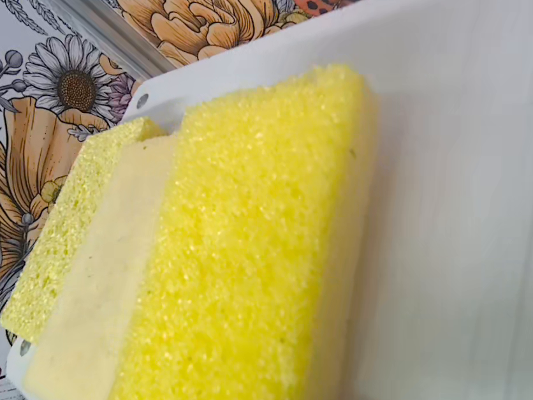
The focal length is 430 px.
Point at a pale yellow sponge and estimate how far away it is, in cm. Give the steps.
Position in the image: (41, 280)
Endpoints: (7, 328), (135, 120)
Size in the image = sqrt((135 - 7)^2 + (328 - 120)^2) = 244 px
Actual size ≈ 12.9 cm
Distance from the camera = focal length * actual size / size in the image = 430 * 12.9 / 244 = 22.7 cm
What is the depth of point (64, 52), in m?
0.59
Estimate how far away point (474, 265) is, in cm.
10.6
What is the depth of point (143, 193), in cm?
18.9
